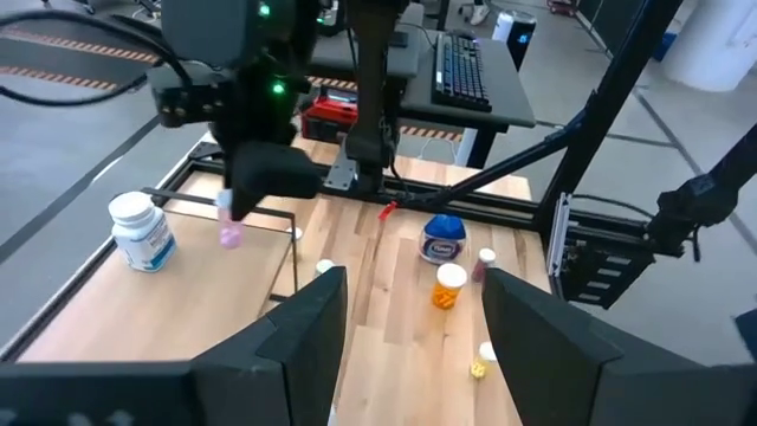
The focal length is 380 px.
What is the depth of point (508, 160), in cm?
67.6
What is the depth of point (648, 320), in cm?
159.8
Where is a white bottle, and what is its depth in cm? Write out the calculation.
Location: (143, 236)
Edge pixels: (126, 193), (157, 270)
Span in the image = sqrt((157 - 126)^2 + (270 - 193)^2) = 83 px
Actual span ≈ 9.2 cm
Distance from the camera = focal length * actual span / span in the image = 380 * 9.2 / 83 = 42.1 cm
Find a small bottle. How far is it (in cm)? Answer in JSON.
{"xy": [487, 256], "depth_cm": 63.2}
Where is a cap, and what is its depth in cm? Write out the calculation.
Location: (451, 272)
Edge pixels: (437, 275), (466, 275)
Span in the image = 466 - 437 = 29 px
Actual span ≈ 4.6 cm
Distance from the camera = focal length * actual span / span in the image = 380 * 4.6 / 29 = 60.3 cm
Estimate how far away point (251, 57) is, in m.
0.233
